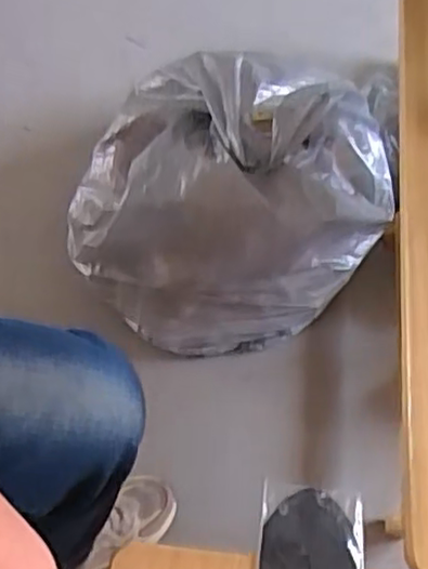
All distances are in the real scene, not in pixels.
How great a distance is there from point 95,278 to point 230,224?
0.238m

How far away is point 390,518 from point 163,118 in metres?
0.653

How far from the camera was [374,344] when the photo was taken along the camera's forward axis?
105.6 cm

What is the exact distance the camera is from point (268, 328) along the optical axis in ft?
3.489

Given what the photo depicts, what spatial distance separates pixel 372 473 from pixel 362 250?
0.324m

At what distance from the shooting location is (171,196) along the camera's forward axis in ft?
3.049

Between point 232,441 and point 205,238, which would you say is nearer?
point 205,238

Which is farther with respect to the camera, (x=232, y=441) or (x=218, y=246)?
(x=232, y=441)

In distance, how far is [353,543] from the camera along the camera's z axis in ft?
1.475

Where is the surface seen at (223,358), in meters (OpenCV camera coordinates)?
(0.015, 0.111, 1.085)

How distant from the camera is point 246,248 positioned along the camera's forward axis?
36.59 inches

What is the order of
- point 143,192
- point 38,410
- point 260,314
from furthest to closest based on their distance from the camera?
1. point 260,314
2. point 143,192
3. point 38,410

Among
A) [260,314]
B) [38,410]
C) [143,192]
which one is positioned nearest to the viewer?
[38,410]

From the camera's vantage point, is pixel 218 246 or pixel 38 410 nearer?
pixel 38 410

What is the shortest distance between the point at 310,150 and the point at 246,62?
0.553 feet

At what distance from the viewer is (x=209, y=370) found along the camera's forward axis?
108.2 cm

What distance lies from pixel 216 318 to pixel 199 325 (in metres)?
0.027

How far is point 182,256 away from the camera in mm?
962

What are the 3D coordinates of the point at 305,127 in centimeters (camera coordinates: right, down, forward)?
(12.5, -21.5, 100.2)

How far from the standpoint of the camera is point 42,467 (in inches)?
20.00

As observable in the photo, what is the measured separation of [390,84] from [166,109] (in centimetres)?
42.3

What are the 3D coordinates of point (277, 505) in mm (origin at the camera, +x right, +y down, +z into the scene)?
(42, 144, 470)

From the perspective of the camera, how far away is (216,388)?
1.088 meters
